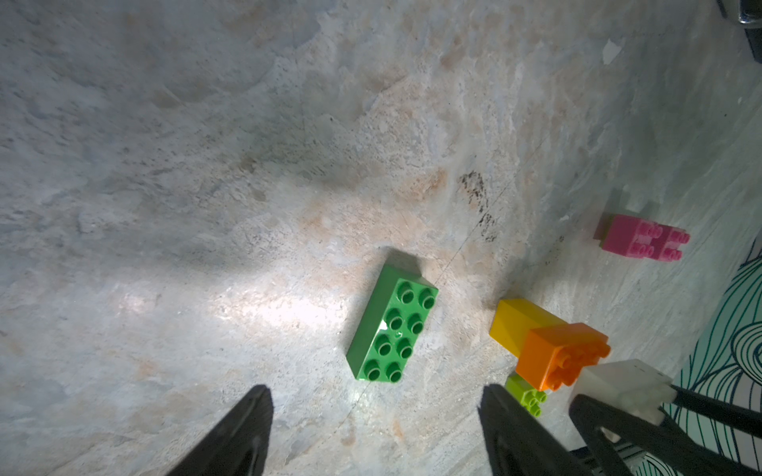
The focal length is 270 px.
After mirroring the image top-to-bottom, is the pink brick at x=631, y=233 on the left or right side?
1. left 2. right
2.

Listing them right to left as the camera sees them, which should I name first, the yellow brick at x=520, y=316 or the dark green brick at x=403, y=298?
1. the yellow brick 2. the dark green brick
1.

If I tell the robot to shift its gripper leftward in the camera frame, will that help it reach the orange brick at x=567, y=348?
1. yes 2. no
2.

Suppose the arm on whichever side of the frame is closer handles the yellow brick at x=520, y=316. Is that the left-side arm?
1. yes 2. no
2.

Which way would a fan aimed from the dark green brick at x=403, y=298 at the pink brick at x=631, y=233 push the air, right or left as seen by the camera?
1. left 2. right
2.

